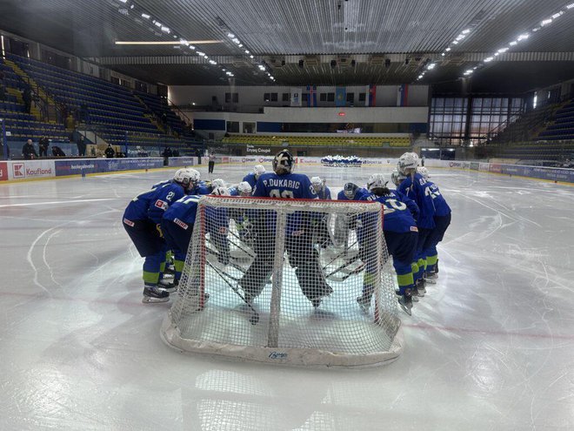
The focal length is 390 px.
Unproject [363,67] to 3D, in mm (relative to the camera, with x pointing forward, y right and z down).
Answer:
(29297, 5788, -11245)

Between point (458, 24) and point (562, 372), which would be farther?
point (458, 24)

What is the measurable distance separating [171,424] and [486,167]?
26.8 meters

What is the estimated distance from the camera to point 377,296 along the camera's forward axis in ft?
10.3

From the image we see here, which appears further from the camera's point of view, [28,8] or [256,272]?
[28,8]

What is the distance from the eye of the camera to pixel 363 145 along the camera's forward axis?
35031 millimetres

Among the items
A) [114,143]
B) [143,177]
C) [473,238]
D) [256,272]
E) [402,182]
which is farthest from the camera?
[114,143]

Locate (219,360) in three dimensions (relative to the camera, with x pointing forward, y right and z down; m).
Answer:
(2.74, -0.48, 1.03)

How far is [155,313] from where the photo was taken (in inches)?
140

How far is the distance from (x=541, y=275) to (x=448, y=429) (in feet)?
11.8

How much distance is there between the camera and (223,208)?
10.5ft

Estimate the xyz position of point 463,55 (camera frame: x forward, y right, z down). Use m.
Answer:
(23.81, 10.94, -9.89)

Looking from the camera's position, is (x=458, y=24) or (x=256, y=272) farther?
(x=458, y=24)

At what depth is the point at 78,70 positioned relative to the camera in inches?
1112

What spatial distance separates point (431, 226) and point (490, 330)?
113cm

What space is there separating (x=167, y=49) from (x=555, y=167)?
75.4 ft

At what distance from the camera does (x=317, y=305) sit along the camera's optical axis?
11.1 feet

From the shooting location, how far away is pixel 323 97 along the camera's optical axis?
39.1 m

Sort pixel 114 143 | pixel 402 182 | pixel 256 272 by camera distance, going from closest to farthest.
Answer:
pixel 256 272
pixel 402 182
pixel 114 143

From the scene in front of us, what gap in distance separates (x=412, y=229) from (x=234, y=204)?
1619mm

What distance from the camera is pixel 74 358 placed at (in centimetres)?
275

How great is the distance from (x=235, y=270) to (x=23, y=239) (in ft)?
13.4

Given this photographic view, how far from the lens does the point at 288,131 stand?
39875mm
